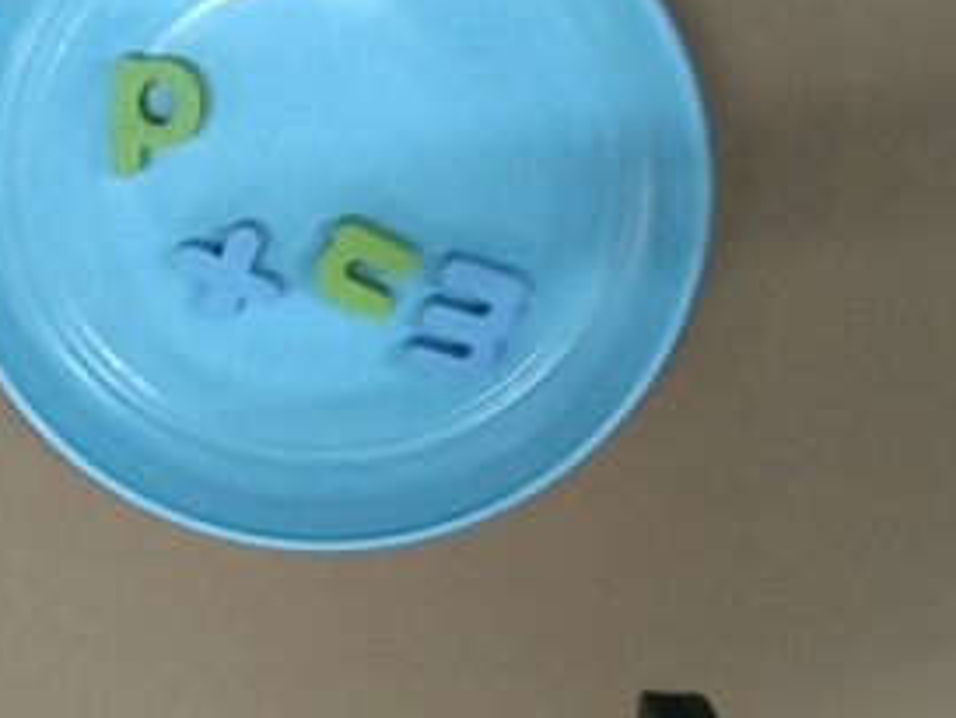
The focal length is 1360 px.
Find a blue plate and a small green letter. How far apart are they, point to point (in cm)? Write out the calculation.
Blue plate: at (323, 127), depth ≈ 36.3 cm
Small green letter: at (152, 85), depth ≈ 36.0 cm
Gap in the image plane ≈ 4.7 cm
Depth gap = 36.3 - 36.0 = 0.3 cm
Straight-line distance = sqrt(gap in the image plane^2 + depth gap^2) = sqrt(4.7^2 + 0.3^2) = 4.7 cm
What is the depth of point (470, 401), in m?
0.39
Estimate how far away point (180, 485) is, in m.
0.39
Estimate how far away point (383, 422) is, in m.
0.39
